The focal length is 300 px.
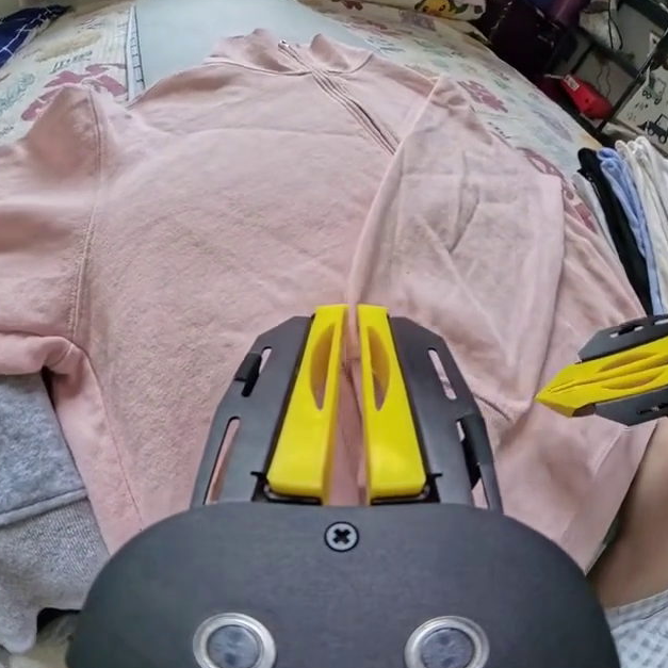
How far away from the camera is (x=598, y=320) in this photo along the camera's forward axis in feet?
1.252

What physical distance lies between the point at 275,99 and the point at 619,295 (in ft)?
2.405

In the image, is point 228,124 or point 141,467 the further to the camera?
point 228,124

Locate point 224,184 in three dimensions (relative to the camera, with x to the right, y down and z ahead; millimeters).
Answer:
(-131, -171, 311)

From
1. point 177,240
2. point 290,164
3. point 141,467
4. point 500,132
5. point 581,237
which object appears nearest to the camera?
point 141,467

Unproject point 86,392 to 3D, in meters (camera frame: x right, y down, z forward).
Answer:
(-0.225, 0.059, 0.220)

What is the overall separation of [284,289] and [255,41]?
0.593m

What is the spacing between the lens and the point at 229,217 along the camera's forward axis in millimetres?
299

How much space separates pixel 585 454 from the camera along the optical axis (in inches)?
11.78

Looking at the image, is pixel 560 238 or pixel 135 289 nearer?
pixel 135 289

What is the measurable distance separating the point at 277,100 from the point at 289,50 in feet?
0.779

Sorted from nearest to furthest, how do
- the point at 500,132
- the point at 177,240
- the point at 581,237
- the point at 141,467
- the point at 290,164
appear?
the point at 141,467 → the point at 177,240 → the point at 290,164 → the point at 581,237 → the point at 500,132

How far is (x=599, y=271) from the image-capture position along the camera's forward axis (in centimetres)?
42.3

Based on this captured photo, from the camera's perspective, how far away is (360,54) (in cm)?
50.3

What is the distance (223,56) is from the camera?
409 millimetres

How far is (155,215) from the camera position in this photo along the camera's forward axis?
0.894ft

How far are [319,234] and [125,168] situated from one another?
258mm

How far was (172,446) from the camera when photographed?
21.9 centimetres

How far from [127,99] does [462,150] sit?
2.184ft

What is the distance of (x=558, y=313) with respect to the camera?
1.207 ft

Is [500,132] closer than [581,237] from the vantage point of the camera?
No

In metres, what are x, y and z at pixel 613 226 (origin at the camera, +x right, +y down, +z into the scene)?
(0.764, -0.274, 0.564)

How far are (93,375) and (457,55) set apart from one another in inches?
61.38
